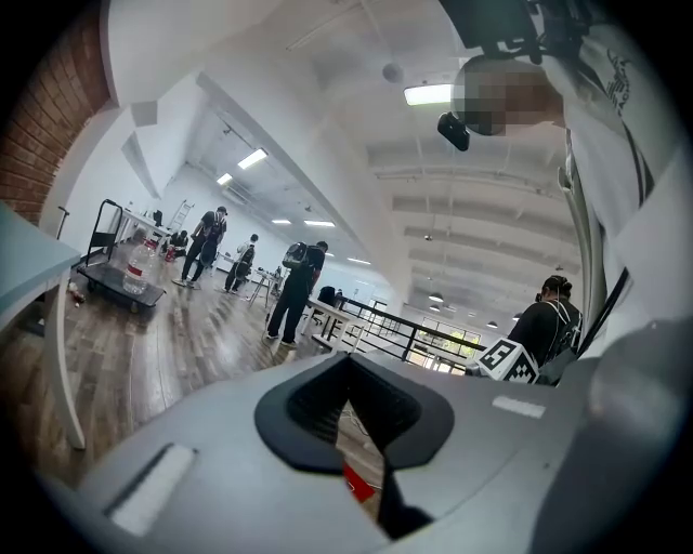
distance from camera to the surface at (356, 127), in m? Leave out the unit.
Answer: 2.136
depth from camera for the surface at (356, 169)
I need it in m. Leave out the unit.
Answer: 2.566
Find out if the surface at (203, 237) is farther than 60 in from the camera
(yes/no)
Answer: yes
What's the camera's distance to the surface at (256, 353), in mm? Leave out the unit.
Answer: 1617
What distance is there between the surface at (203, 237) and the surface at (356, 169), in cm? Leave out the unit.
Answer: 312.2
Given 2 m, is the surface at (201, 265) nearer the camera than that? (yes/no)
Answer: no
